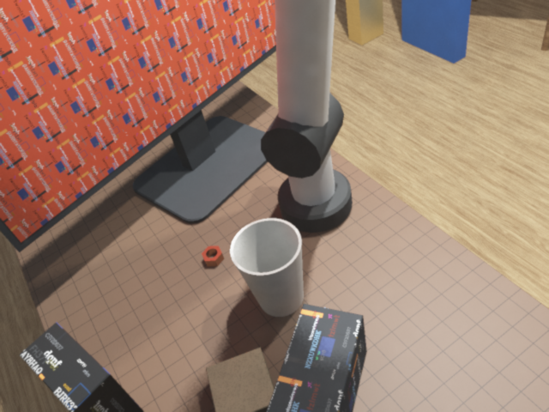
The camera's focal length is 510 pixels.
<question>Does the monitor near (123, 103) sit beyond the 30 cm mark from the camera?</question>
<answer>Yes.</answer>
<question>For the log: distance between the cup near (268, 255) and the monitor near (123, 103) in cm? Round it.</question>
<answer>Measured point to point, the cup near (268, 255) and the monitor near (123, 103) are 28 cm apart.</answer>
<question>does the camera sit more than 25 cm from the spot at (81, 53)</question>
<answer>Yes.</answer>
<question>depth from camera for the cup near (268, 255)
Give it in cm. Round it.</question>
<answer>The camera is separated from the cup near (268, 255) by 63 cm.</answer>
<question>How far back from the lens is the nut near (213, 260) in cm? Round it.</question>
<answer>The estimated depth of the nut near (213, 260) from the camera is 69 cm.</answer>
